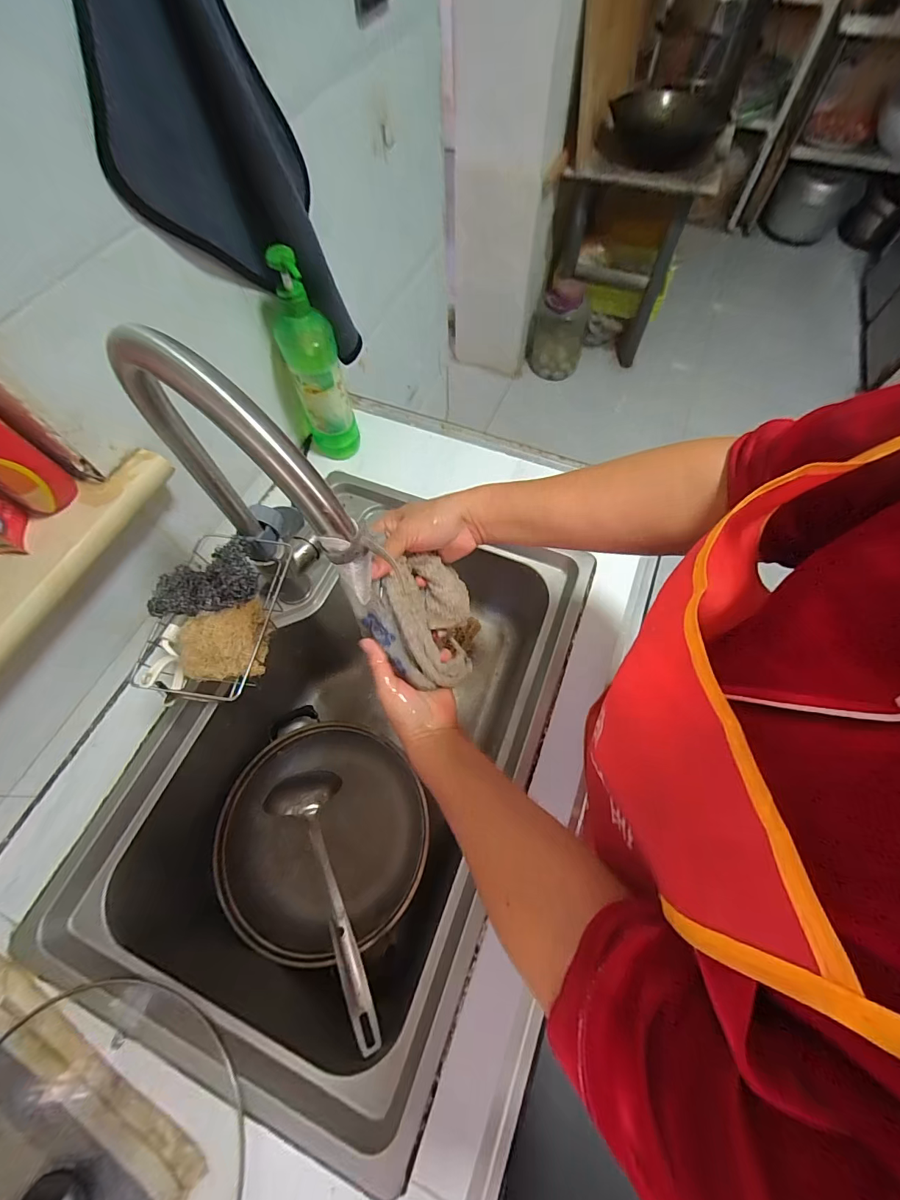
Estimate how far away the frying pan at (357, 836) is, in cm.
63.0
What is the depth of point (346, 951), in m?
0.514
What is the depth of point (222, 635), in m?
0.411
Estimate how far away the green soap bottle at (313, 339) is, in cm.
59.5
